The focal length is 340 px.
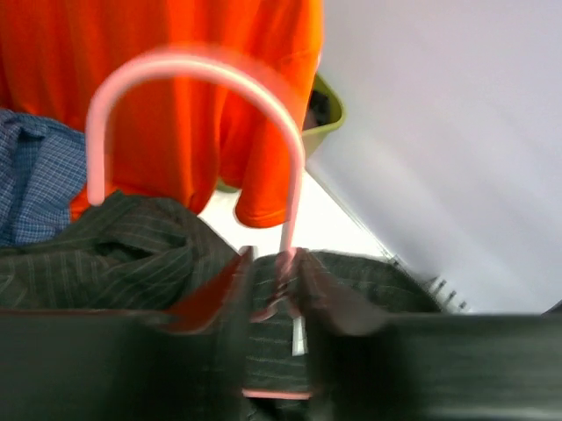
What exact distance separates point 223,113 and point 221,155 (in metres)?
0.050

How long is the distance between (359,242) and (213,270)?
16.71 inches

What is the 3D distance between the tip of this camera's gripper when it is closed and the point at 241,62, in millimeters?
185

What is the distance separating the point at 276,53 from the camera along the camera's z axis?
0.254 m

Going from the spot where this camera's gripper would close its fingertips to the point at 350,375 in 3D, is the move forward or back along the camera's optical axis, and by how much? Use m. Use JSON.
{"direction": "back", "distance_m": 0.094}

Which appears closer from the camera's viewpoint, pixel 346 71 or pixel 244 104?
pixel 244 104

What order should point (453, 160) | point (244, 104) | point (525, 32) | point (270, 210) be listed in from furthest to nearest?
point (453, 160)
point (525, 32)
point (270, 210)
point (244, 104)

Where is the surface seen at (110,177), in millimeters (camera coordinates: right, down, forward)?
(-242, -51, 478)

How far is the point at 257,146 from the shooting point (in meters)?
0.303

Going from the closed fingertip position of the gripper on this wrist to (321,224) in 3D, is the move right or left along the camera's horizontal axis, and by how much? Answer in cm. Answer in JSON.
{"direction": "right", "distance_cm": 8.1}

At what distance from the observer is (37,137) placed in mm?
447

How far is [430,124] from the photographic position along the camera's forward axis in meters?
0.616

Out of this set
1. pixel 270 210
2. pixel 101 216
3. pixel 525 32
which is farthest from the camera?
pixel 525 32

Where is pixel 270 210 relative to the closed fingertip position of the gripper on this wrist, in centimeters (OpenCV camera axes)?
(-1.0, -2.2, 19.7)

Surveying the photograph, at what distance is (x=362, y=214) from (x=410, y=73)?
1.005 ft

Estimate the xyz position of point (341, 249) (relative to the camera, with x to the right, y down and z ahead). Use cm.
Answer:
(11.5, 7.0, 66.9)

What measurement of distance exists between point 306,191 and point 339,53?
0.280 metres

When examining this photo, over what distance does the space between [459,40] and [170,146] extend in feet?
1.575

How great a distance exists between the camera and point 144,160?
1.394 feet

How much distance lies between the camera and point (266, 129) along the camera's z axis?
0.948 ft

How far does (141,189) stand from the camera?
0.468 meters

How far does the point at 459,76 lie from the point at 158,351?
2.115 feet

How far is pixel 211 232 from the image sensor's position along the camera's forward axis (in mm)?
379

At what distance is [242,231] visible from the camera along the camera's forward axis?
60.0 centimetres

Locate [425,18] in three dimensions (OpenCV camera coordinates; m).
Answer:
(0.234, -0.319, 0.553)

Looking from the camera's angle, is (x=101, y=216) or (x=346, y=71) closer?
(x=101, y=216)

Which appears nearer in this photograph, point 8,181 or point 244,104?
point 244,104
